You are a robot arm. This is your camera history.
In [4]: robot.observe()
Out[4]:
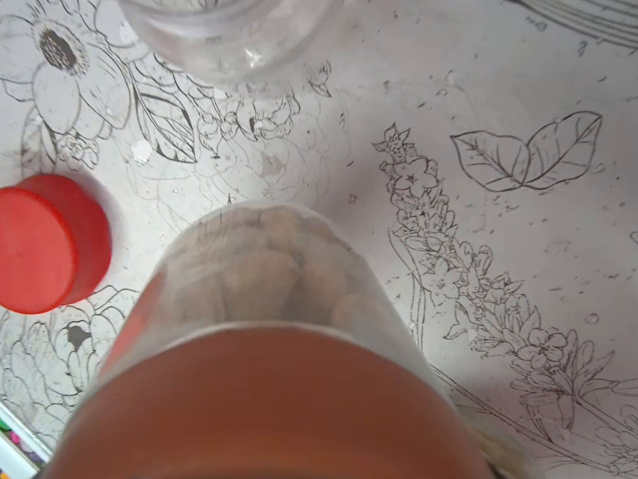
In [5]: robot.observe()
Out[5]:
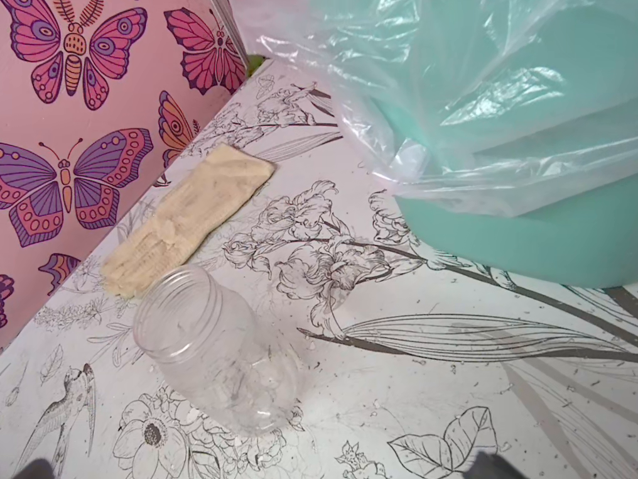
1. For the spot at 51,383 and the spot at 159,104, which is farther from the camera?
The spot at 159,104
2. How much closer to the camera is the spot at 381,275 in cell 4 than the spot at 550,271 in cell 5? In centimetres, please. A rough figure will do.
7cm
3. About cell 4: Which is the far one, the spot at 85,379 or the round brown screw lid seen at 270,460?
The spot at 85,379
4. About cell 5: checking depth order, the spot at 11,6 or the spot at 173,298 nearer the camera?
The spot at 173,298
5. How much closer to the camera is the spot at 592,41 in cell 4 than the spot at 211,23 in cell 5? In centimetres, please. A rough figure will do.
53cm
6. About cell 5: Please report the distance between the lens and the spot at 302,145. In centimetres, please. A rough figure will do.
55cm
